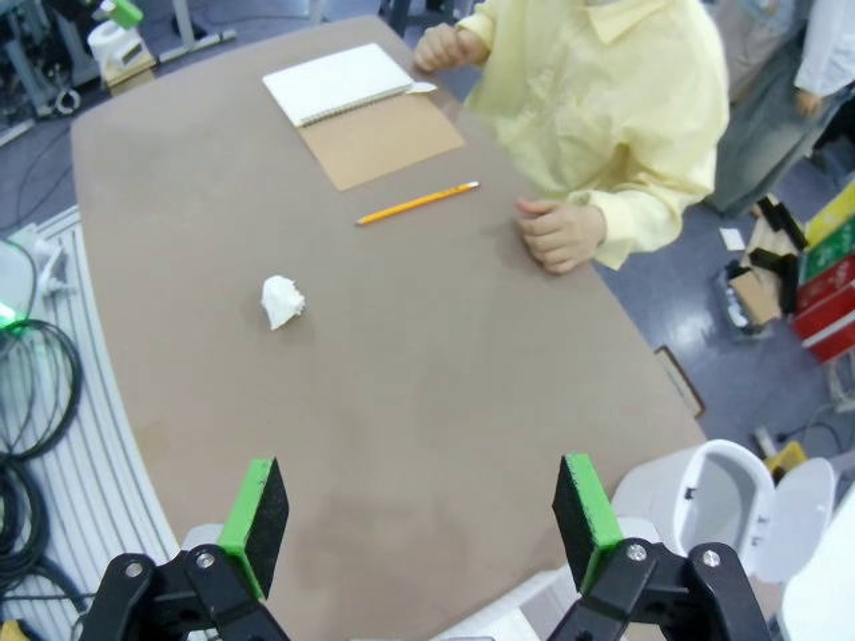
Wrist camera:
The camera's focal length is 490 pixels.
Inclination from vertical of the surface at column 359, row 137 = 90°
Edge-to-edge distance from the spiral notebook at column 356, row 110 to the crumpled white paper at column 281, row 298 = 157 millimetres
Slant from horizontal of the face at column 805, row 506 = 83°
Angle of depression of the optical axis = 64°
